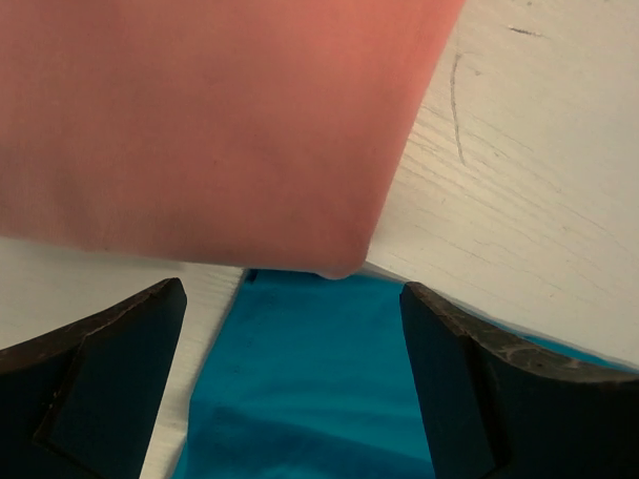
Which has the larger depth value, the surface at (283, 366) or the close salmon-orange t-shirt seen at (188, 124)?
the surface at (283, 366)
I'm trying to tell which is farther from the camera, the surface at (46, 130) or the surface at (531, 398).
the surface at (46, 130)
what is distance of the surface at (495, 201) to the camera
171 mm
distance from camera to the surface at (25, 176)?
102 mm
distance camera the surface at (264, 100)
105 mm
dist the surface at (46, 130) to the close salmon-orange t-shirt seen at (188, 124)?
34 mm
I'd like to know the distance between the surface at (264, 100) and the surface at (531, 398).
87 mm
